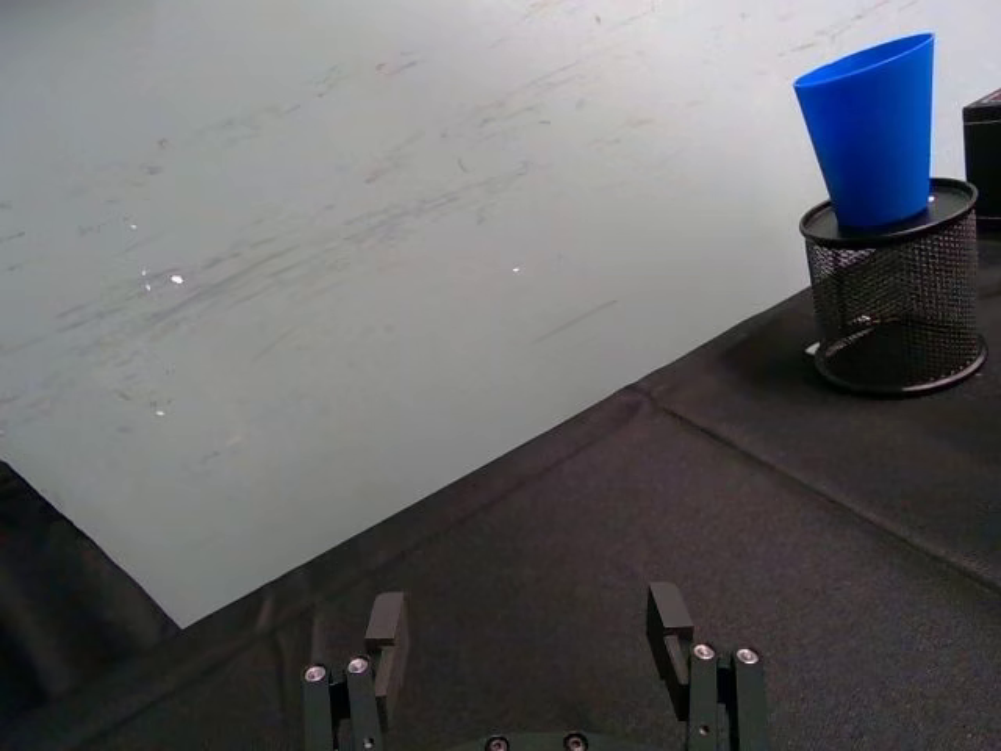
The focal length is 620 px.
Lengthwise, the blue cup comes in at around 0.093 metres.
